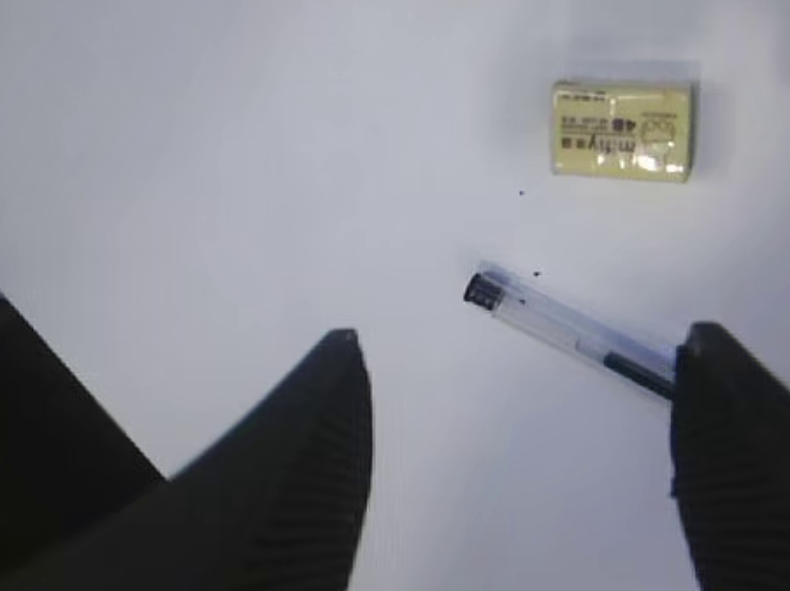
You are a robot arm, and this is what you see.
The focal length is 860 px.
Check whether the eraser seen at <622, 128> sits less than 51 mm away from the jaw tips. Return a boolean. False
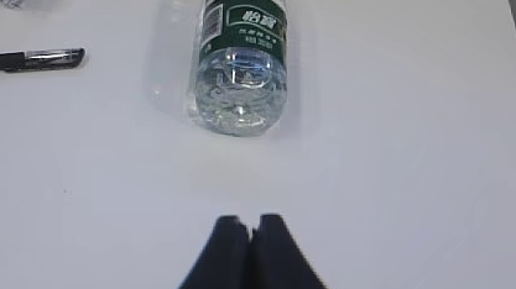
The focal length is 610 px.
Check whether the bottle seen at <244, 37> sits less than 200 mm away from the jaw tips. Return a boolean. False
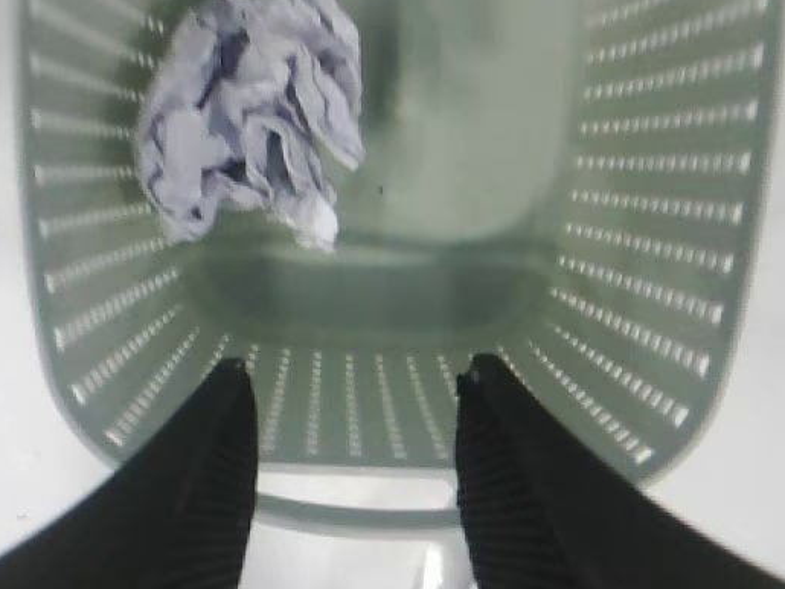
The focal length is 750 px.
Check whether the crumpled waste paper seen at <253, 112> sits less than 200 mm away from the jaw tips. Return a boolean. True
